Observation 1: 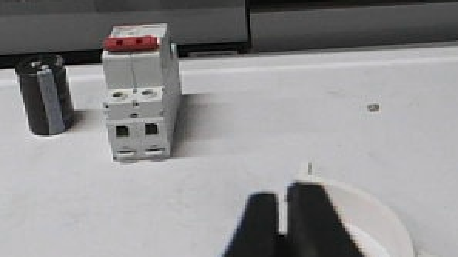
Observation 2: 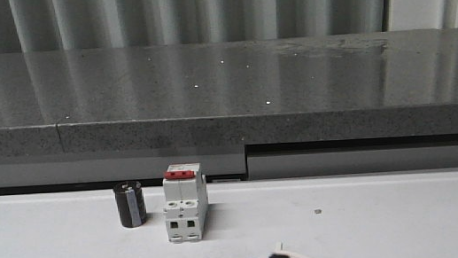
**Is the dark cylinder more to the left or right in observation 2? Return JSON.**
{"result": "left"}

